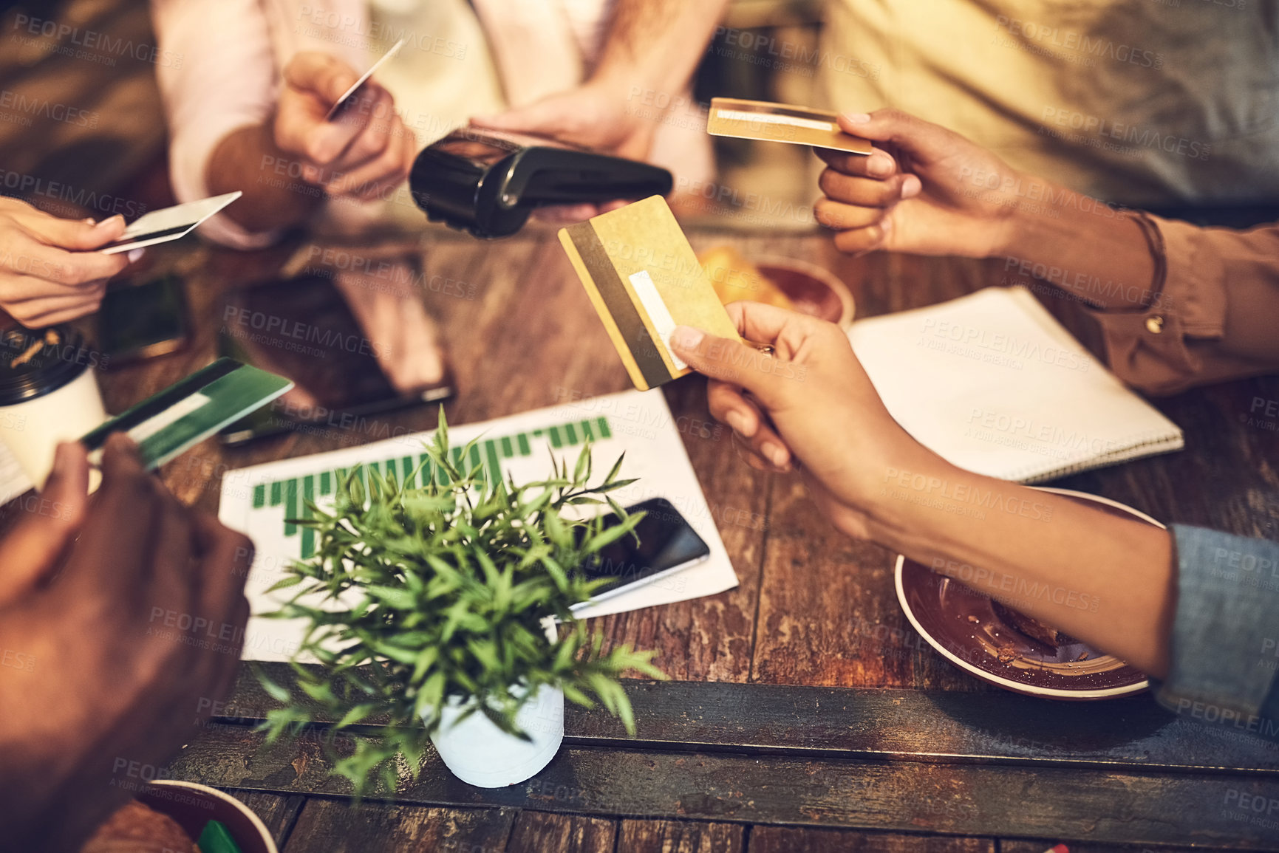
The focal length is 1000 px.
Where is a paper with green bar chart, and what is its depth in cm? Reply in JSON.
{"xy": [495, 452], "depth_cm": 56.8}
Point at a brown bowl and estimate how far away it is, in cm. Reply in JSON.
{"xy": [1002, 641], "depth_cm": 44.1}
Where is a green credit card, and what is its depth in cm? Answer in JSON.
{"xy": [191, 409], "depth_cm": 41.4}
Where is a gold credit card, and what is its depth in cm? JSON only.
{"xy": [643, 286], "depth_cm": 45.5}
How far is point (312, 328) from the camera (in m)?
0.67
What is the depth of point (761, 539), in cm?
51.3
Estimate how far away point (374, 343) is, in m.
0.66
